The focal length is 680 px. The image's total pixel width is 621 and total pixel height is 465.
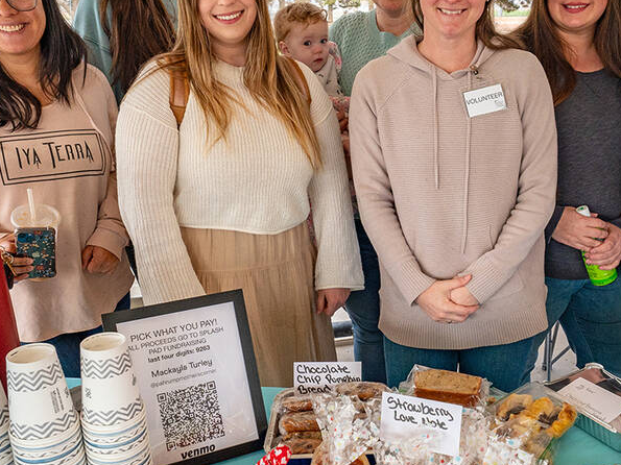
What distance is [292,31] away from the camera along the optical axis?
8.03 feet

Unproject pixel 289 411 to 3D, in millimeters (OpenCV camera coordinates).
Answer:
(-38, 359, 1369)

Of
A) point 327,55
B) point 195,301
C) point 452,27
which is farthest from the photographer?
point 327,55

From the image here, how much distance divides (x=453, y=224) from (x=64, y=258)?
1.08 metres

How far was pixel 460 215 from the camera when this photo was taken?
5.71ft

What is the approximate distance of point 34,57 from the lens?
6.61 feet

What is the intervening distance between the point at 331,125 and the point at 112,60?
914 mm

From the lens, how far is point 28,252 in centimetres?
171

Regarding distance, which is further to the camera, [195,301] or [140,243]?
[140,243]

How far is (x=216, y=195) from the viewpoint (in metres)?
1.82

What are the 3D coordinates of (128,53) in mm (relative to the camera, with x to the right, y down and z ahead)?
(-568, -568, 2300)

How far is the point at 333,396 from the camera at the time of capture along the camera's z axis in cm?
132

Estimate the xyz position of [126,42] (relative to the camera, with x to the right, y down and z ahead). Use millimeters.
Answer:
(-574, -604, 2300)

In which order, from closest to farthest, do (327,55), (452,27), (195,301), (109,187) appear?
(195,301) → (452,27) → (109,187) → (327,55)

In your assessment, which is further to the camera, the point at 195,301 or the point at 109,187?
the point at 109,187

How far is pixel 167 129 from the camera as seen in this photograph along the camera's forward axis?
1757 millimetres

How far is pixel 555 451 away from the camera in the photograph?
1256 millimetres

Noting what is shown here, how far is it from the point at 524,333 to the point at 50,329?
133 centimetres

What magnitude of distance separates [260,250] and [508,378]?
0.78 metres

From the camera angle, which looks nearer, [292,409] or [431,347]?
[292,409]

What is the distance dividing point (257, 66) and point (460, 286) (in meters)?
0.77

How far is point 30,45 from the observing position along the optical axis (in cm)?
196

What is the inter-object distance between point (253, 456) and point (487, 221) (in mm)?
840
